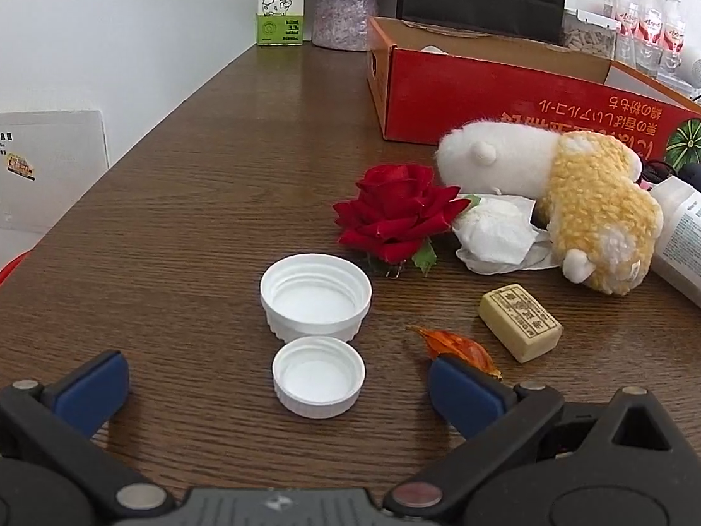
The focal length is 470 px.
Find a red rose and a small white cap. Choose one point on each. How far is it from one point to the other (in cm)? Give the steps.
Red rose: at (398, 209), depth ~ 20.1 cm
Small white cap: at (317, 371), depth ~ 15.2 cm
Difference across the image ~ 6.9 cm
Depth difference = 20.1 - 15.2 = 4.9 cm
Straight-line distance = sqrt(difference across the image**2 + depth difference**2) = sqrt(6.9**2 + 4.9**2) = 8.5 cm
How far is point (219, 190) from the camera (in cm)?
27.9
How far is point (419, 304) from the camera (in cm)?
19.3
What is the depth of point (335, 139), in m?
0.35
